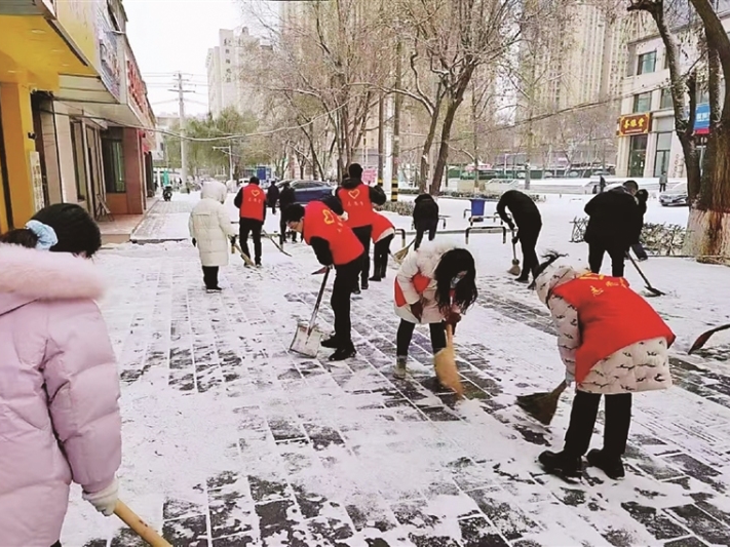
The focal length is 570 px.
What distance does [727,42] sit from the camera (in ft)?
27.2

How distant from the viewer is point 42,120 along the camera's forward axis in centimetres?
1040

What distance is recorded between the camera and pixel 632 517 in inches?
97.9

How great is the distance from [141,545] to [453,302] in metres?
2.15

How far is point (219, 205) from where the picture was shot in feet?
23.3

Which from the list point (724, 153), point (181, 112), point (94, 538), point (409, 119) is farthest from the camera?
point (181, 112)

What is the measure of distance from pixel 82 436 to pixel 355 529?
4.21 feet

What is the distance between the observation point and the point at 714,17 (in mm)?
8169

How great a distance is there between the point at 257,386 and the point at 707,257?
24.9ft

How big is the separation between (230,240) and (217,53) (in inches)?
653

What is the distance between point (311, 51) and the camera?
19.1 m

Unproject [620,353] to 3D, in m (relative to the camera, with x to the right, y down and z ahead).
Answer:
(1.13, 0.36, 2.52)

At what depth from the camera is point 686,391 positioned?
392cm

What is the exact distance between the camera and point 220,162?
47.0 metres

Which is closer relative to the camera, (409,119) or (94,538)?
(94,538)

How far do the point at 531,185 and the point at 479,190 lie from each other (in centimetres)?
1042

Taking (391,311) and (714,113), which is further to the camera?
(714,113)

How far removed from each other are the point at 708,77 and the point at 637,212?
5.23m

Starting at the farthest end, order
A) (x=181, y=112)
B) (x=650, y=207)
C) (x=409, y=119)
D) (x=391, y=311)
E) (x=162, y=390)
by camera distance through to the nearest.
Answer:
(x=181, y=112), (x=409, y=119), (x=650, y=207), (x=391, y=311), (x=162, y=390)

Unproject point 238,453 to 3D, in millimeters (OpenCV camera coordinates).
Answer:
(-677, 963, 3048)

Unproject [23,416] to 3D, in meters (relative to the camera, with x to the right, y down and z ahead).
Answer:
(-0.90, 0.38, 1.50)

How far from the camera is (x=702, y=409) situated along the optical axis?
142 inches

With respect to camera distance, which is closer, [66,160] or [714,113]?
[714,113]
